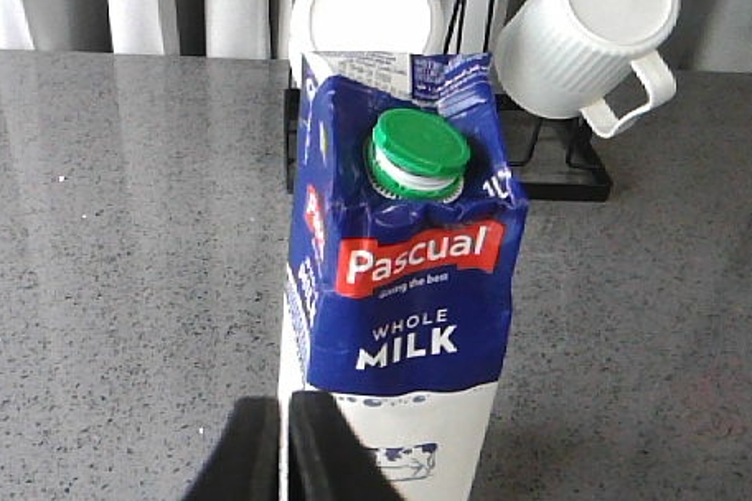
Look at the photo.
How far must the jaws travel forward to reach the level of the green cap at [418, 154]? (in centimetres)
Answer:
13.3 centimeters
If the end effector should aim straight at the green cap at [418, 154], what in-plane move is needed? (in centimetres)
Answer:
right: 3.6 centimeters and up: 1.3 centimeters
